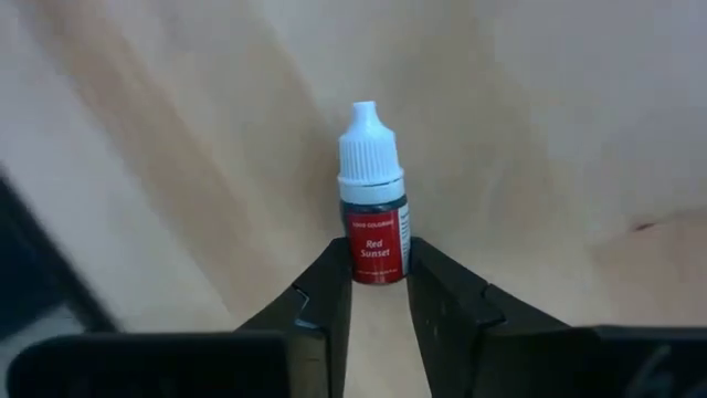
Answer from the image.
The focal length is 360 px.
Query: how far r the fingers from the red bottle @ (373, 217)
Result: Measured from the fingertips, the red bottle @ (373, 217) is 24 millimetres away.
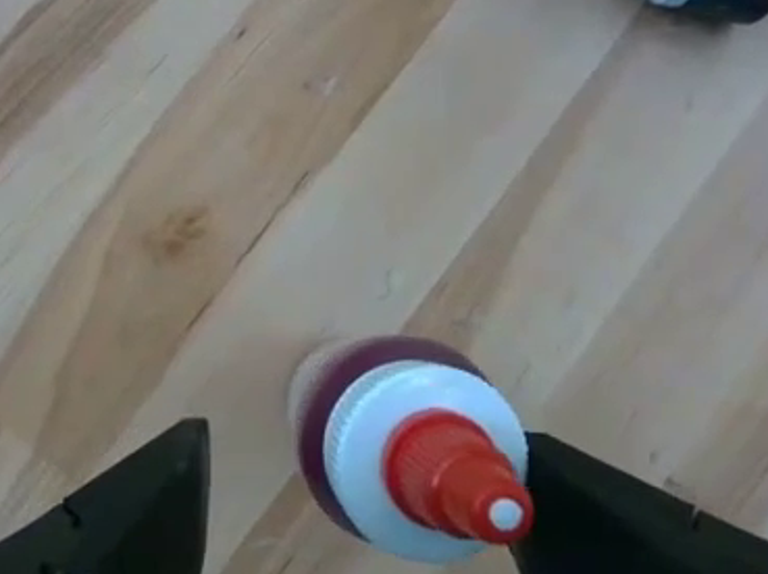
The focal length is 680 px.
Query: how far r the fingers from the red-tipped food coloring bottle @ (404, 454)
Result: Measured from the fingertips, the red-tipped food coloring bottle @ (404, 454) is 23 millimetres away.
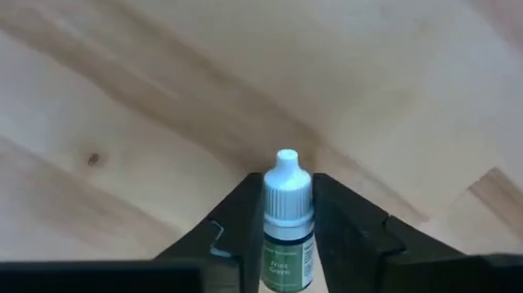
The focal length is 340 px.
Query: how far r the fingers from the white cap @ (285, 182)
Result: Measured from the fingertips, the white cap @ (285, 182) is 12 millimetres away.
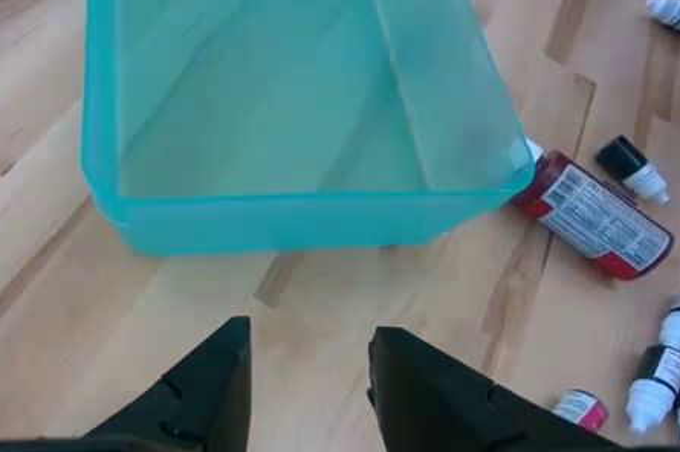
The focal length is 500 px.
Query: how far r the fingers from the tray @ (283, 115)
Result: Measured from the fingertips, the tray @ (283, 115) is 198 millimetres away.
